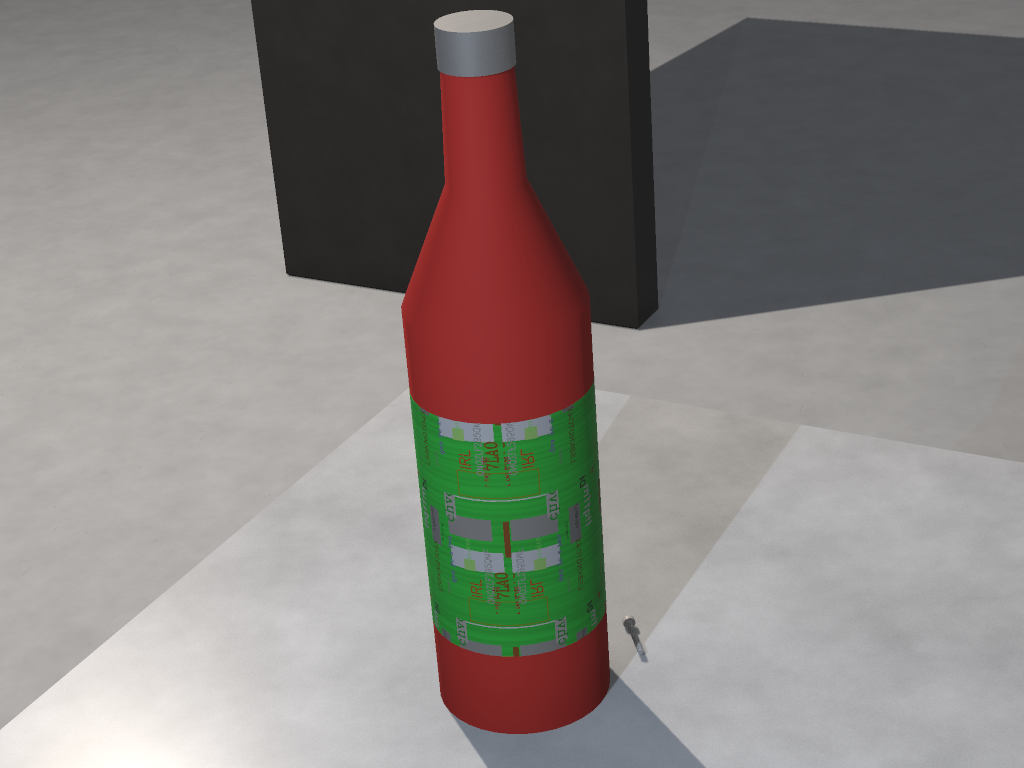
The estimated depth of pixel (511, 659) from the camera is 0.802 m.
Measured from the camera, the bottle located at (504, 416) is 0.751 m away.
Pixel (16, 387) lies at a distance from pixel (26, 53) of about 1.662 m.
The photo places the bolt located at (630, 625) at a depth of 0.880 m.
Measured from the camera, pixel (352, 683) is 0.861 m away.
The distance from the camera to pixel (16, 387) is 2.567 m.
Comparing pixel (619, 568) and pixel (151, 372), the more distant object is pixel (151, 372).
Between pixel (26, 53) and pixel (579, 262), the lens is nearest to pixel (579, 262).
